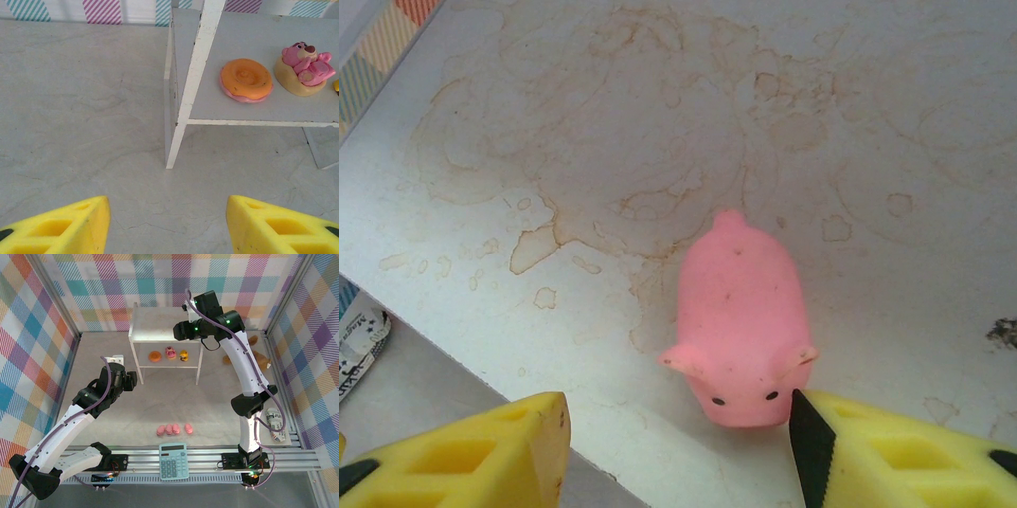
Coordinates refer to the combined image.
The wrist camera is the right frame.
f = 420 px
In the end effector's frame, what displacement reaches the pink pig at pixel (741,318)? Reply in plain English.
1.4 centimetres right, 1.8 centimetres up and 1.1 centimetres forward, gripper frame.
